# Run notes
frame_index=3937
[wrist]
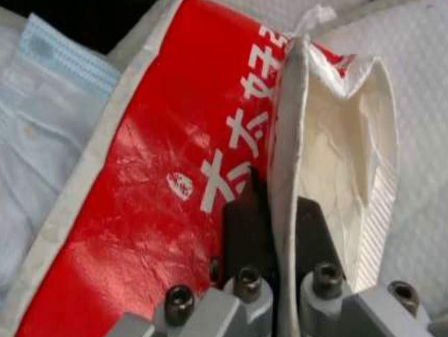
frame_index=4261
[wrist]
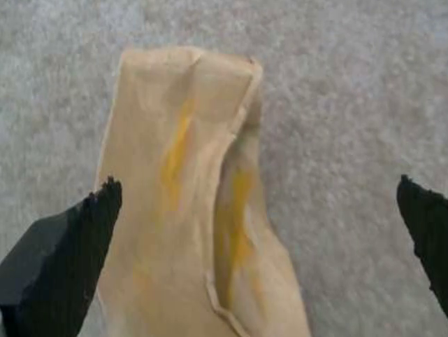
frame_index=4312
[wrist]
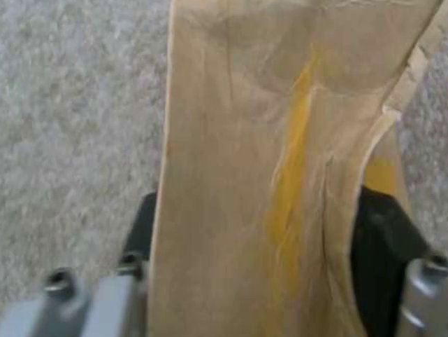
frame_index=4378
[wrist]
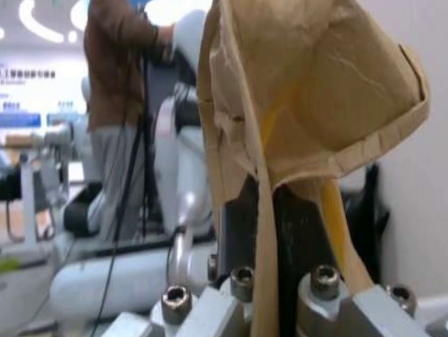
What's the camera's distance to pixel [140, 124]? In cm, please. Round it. Its depth is about 170 centimeters.
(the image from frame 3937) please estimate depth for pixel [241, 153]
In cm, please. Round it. It's 15 centimeters away.
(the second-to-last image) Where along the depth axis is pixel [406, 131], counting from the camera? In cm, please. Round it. 16 centimeters.
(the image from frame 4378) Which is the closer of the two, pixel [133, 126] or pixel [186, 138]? The closer one is pixel [186, 138].
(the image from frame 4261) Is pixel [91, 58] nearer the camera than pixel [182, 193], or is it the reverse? It looks like pixel [182, 193] is nearer.
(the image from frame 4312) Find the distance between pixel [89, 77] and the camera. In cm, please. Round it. Close to 19 centimeters.
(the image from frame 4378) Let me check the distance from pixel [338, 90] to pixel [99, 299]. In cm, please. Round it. 107 centimeters
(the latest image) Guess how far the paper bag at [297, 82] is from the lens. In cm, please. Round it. About 13 centimeters from the camera.
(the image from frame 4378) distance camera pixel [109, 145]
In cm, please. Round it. The depth is 166 centimeters.
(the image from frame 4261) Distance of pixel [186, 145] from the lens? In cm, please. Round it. Estimated at 19 centimeters.
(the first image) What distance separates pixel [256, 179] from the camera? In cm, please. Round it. Pixel [256, 179] sits about 14 centimeters away.
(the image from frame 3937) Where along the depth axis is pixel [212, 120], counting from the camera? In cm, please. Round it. Maybe 15 centimeters.
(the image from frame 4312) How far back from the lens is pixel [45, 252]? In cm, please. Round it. It's 15 centimeters away.
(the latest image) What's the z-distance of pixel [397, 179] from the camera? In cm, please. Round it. Roughly 123 centimeters from the viewpoint.
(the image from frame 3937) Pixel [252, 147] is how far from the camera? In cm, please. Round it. It's 15 centimeters away.
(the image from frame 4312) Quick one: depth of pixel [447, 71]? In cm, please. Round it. Pixel [447, 71] sits about 17 centimeters away.
